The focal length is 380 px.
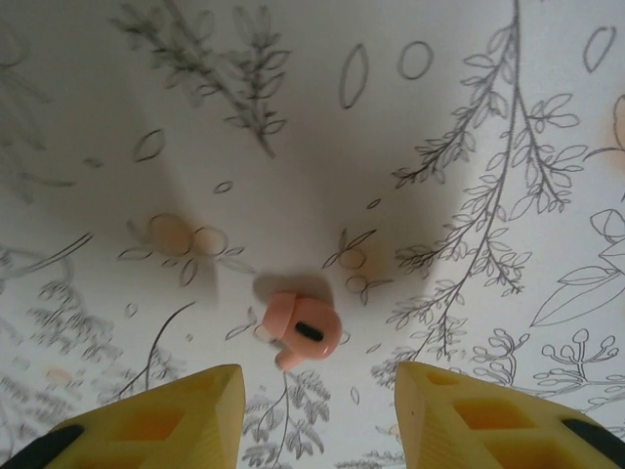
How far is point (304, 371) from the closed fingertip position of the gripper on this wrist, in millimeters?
37

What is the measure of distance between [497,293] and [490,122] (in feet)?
0.158

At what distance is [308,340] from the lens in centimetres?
10.0

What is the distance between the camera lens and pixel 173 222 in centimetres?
9.4

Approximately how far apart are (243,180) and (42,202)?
53 mm

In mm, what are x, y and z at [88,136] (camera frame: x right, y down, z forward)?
(-49, -21, 82)

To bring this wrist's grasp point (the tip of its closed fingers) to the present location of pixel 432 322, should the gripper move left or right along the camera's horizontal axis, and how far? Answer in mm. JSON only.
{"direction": "right", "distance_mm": 32}

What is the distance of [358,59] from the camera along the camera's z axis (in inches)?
2.68

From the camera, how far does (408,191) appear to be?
0.084m

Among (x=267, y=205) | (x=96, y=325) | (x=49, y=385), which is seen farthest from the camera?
(x=49, y=385)

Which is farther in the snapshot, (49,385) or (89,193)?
(49,385)

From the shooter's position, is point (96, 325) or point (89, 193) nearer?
point (89, 193)

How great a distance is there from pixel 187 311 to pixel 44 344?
60mm

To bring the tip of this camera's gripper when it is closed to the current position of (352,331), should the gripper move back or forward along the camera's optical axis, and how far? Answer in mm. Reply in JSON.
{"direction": "forward", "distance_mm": 21}

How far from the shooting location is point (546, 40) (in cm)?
6.4

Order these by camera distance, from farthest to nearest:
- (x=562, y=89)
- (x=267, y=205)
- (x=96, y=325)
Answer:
(x=96, y=325) → (x=267, y=205) → (x=562, y=89)

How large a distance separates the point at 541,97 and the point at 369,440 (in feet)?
0.460

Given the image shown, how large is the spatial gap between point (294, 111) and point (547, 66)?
0.151ft

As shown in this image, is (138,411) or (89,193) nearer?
(138,411)

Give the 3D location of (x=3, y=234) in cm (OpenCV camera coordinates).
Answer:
(-8.4, 0.0, 10.1)

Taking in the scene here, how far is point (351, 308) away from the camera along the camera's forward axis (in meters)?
0.108

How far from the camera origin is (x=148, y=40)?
0.069 meters

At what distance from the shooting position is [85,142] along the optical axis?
8.2 centimetres

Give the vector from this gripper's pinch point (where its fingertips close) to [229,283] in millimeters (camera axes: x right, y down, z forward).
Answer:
(-25, -22, 12)

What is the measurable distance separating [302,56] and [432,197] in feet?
0.132

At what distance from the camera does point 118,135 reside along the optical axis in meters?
0.081

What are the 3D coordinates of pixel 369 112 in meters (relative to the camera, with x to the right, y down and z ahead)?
(0.011, -0.024, 0.074)
